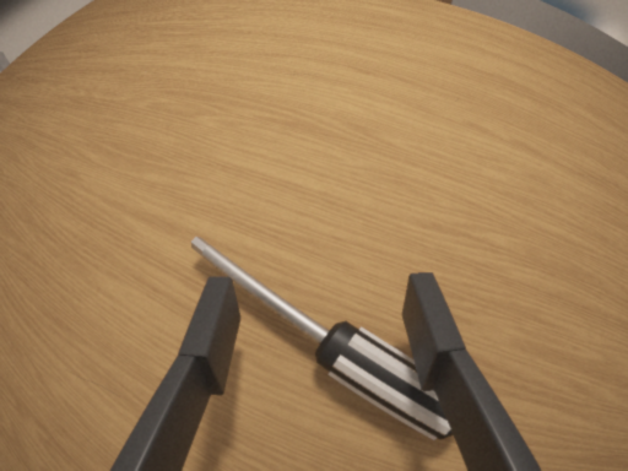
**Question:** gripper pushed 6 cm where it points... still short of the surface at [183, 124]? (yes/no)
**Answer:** yes

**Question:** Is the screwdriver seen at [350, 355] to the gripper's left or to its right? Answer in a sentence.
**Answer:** In the photo, the screwdriver seen at [350, 355] is found to the right of the gripper.

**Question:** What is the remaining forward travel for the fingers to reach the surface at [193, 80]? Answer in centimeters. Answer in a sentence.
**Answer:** Along where the gripper points, the separation between its tips and the surface at [193, 80] is 20.1 cm.

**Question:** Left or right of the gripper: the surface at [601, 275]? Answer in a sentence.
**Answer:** Measured against the claw, the surface at [601, 275] lies right.

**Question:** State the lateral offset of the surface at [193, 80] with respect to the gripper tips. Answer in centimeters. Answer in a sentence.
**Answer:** The TCP must translate sideways to align with the surface at [193, 80], by 11.6 cm to the left.

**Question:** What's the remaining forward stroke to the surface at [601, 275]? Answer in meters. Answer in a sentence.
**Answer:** The along-axis distance from the fingertips to the surface at [601, 275] works out to 0.020 m.

